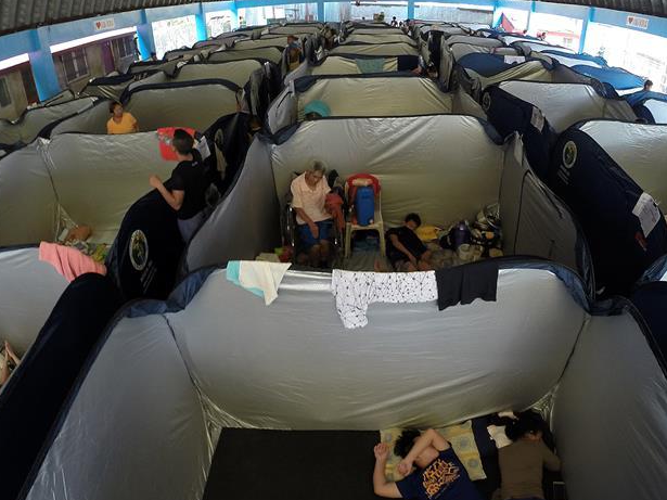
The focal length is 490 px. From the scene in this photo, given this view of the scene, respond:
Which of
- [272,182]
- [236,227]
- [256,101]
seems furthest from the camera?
[256,101]

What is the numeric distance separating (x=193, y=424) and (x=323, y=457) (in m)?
0.79

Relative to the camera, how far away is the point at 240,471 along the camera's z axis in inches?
115

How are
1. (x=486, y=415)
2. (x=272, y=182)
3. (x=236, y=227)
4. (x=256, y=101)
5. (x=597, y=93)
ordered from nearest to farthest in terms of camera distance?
(x=486, y=415), (x=236, y=227), (x=272, y=182), (x=597, y=93), (x=256, y=101)

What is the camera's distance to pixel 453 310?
8.27ft

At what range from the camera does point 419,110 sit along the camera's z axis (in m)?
6.45

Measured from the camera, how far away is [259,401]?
2.97 metres

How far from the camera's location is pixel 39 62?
11.8 meters

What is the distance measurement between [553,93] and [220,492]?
554 cm

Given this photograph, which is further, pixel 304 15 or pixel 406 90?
pixel 304 15

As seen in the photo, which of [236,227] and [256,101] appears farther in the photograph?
[256,101]

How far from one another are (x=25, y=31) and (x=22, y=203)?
29.8 feet

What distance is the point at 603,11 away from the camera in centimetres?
1411

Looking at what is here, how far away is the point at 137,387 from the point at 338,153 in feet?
10.2

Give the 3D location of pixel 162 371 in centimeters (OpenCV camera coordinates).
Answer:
(-90, 65, 266)

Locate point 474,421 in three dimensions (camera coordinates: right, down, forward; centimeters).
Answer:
(87, 106, 290)

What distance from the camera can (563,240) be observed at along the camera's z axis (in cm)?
328

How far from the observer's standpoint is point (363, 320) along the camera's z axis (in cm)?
251

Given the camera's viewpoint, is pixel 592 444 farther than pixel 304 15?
No

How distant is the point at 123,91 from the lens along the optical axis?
664 centimetres

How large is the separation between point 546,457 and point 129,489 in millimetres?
2155

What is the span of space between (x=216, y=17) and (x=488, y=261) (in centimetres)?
2256

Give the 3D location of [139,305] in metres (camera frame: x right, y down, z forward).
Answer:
(-0.94, 0.28, 2.48)
